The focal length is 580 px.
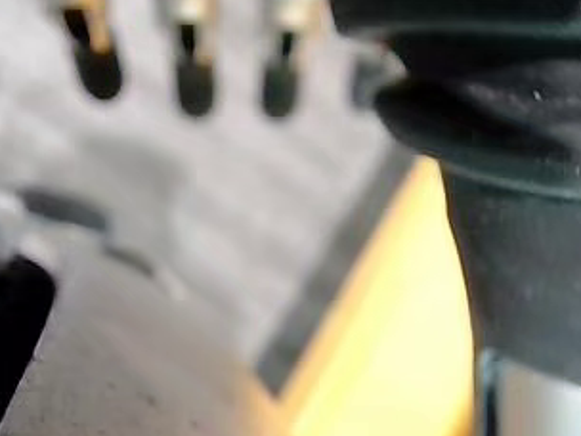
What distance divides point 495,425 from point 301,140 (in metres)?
0.647

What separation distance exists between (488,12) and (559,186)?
0.061 ft

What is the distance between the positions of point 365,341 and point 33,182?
0.370 meters

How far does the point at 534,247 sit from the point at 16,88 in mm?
597

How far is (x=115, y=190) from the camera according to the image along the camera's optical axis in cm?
61.6

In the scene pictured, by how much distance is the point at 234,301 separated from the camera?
693mm

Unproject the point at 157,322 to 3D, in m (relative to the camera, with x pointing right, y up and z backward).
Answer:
(-0.030, -0.023, -0.124)

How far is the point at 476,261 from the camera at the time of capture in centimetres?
7.8

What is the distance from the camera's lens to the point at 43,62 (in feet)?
1.882

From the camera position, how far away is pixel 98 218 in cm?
60.8

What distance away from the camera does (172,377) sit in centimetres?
10.3

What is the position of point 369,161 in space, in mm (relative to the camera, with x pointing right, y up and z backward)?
(102, 74, -781)

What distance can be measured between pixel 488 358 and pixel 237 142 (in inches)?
24.25

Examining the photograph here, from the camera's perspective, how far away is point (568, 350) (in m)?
0.076

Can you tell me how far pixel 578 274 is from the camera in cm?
6.9

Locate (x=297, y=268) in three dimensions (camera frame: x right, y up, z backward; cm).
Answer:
(0.6, -6.5, -73.4)

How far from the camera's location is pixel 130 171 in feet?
2.046

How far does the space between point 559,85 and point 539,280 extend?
25mm
